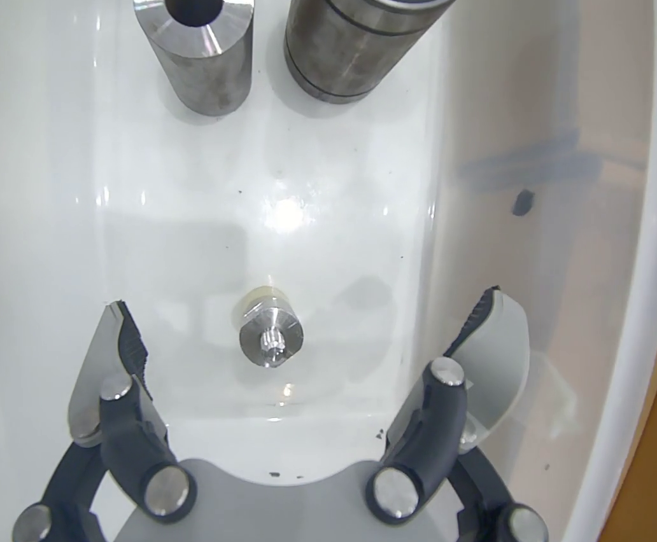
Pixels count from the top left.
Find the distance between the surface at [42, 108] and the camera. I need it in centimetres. 11.9 cm.
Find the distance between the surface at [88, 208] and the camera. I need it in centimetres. 13.2 cm.
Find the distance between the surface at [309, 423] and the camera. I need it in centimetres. 17.8 cm.
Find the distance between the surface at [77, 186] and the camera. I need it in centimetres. 12.9 cm.
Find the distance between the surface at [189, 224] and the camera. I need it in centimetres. 14.6 cm.
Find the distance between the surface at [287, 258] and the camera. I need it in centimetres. 16.0 cm.
